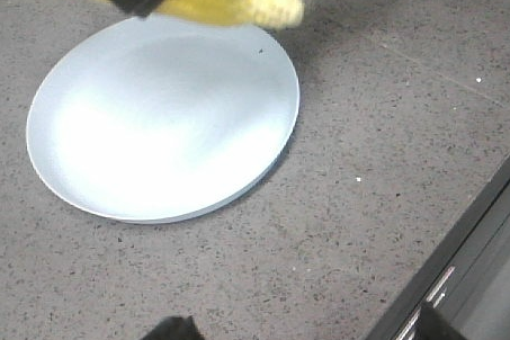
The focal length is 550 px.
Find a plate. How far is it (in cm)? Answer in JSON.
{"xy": [158, 122], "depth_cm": 38.8}
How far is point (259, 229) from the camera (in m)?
0.343
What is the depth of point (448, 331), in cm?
10.6
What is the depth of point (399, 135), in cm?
37.1
